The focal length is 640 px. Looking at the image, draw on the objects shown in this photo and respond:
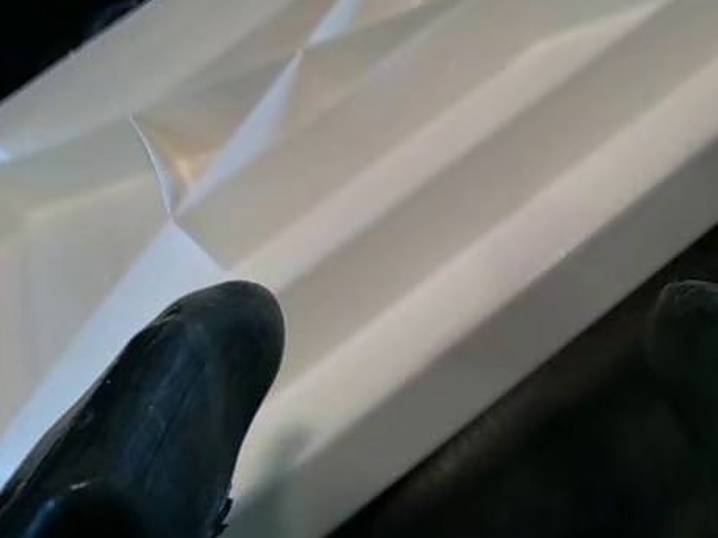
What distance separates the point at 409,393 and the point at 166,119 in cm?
15.7

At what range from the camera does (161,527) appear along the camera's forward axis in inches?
2.63

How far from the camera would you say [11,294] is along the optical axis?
0.238m

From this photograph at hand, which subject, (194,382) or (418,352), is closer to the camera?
(194,382)

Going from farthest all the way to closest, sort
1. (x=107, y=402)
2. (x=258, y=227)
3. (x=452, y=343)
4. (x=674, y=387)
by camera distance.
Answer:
(x=258, y=227) > (x=452, y=343) > (x=674, y=387) > (x=107, y=402)

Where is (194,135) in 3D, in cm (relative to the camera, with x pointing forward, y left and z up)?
(23.5, 5.9, 4.8)

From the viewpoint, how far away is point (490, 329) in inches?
5.23

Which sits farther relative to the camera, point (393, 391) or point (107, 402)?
point (393, 391)

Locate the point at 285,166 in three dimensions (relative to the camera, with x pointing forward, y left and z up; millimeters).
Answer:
(185, 21, 29)

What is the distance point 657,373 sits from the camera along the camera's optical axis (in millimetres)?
100

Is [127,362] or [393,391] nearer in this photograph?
[127,362]

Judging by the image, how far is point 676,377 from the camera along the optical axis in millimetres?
94

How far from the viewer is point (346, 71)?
19.9 centimetres

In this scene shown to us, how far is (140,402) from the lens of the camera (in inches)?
2.68

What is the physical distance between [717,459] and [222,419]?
0.213ft

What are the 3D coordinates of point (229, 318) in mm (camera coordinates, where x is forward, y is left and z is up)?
(87, 17, -6)

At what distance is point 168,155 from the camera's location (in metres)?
0.239

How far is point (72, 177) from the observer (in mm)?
264

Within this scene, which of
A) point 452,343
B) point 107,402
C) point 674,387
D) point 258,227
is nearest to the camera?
point 107,402

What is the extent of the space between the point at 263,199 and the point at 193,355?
0.115 meters

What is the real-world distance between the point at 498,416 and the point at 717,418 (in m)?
0.070

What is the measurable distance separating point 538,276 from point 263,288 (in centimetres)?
5.9

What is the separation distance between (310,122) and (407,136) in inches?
1.15
